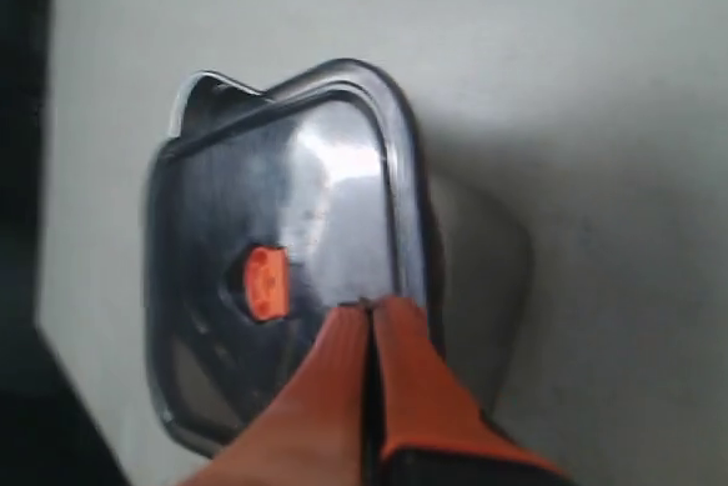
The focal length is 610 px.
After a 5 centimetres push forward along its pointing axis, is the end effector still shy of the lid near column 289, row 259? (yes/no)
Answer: Yes.
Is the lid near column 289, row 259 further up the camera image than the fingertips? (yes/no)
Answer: Yes.
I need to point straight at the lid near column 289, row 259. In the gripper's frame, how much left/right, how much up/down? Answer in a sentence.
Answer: Move 3.2 centimetres left and 4.2 centimetres down.
